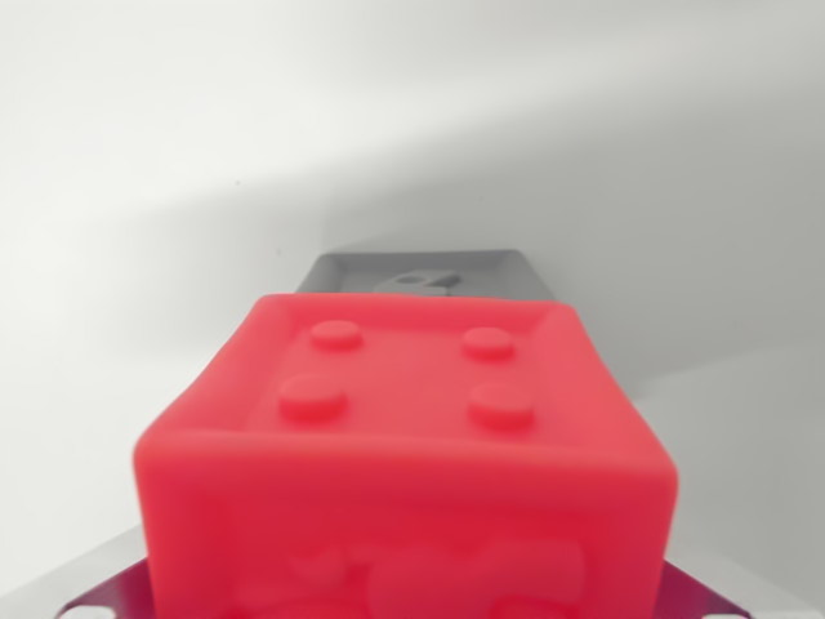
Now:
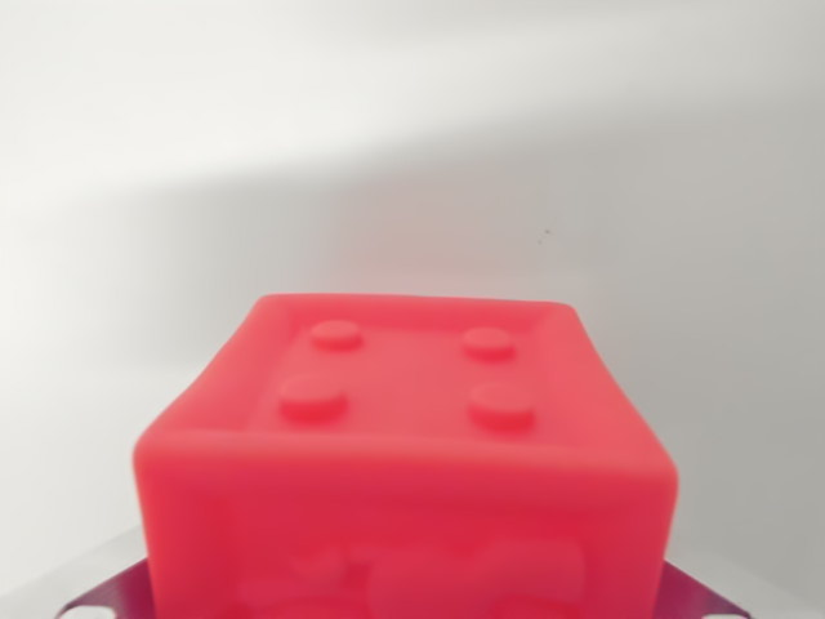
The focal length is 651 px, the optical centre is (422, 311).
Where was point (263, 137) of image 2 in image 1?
out of view
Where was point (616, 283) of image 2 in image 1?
out of view
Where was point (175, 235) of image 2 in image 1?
out of view
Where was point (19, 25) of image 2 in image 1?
out of view
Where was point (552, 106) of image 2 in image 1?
out of view
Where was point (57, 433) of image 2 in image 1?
out of view
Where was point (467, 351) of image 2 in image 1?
moved
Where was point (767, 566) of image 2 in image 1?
out of view
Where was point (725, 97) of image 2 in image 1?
out of view
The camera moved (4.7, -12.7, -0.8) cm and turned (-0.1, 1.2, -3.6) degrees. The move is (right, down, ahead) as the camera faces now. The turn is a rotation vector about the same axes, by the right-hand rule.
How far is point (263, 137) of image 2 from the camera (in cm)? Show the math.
In image 1: out of view, so can't triangulate
Estimated depth: about 13.8 cm
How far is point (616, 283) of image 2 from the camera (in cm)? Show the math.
In image 1: out of view, so can't triangulate
Estimated depth: about 14.7 cm
